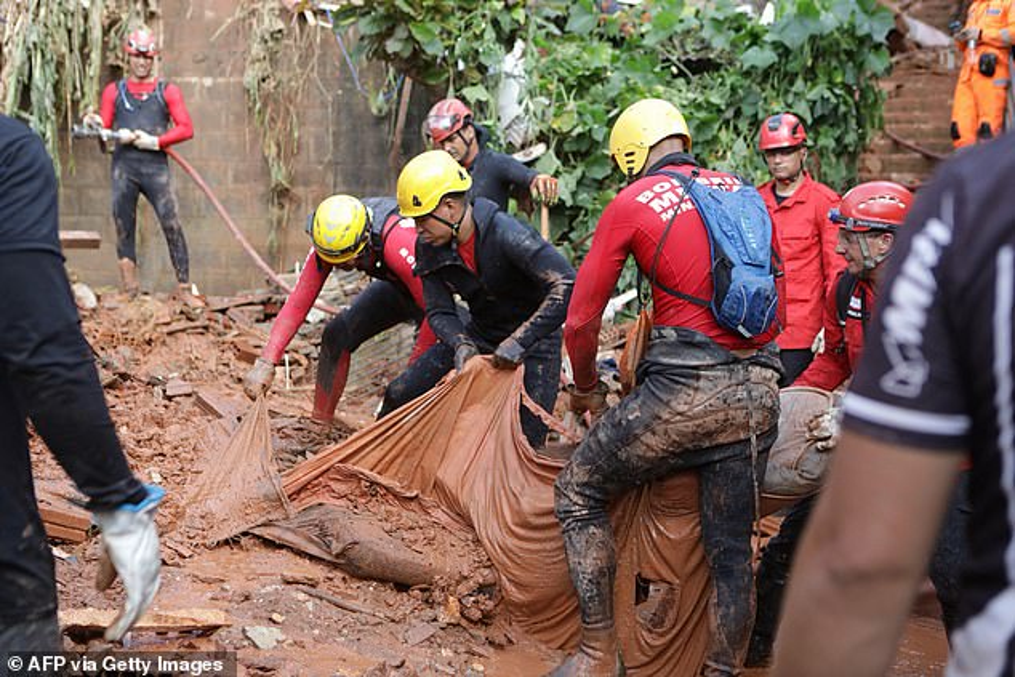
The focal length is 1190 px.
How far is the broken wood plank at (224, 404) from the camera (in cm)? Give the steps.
Endpoints: (193, 395), (248, 408)
True size ≈ 32.6 cm
Size in pixels = √((248 − 193)² + (408 − 395)²) = 57 px
Distance from the camera = focal length × true size ÷ size in pixels = 1190 × 32.6 ÷ 57 = 680.6 cm
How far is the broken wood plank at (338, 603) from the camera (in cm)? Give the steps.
Endpoints: (296, 586), (391, 621)
True size ≈ 41.7 cm
Size in pixels = √((391 − 296)² + (621 − 586)²) = 101 px
Distance from the camera = focal length × true size ÷ size in pixels = 1190 × 41.7 ÷ 101 = 491.3 cm
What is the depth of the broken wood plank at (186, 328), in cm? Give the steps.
Endpoints: (163, 328), (208, 325)
True size ≈ 37.3 cm
Size in pixels = √((208 − 163)² + (328 − 325)²) = 45 px
Distance from the camera = focal length × true size ÷ size in pixels = 1190 × 37.3 ÷ 45 = 986.4 cm
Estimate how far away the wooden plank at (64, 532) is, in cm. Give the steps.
Endpoints: (45, 529), (88, 538)
True size ≈ 18.5 cm
Size in pixels = √((88 − 45)² + (538 − 529)²) = 44 px
Distance from the camera = focal length × true size ÷ size in pixels = 1190 × 18.5 ÷ 44 = 500.3 cm
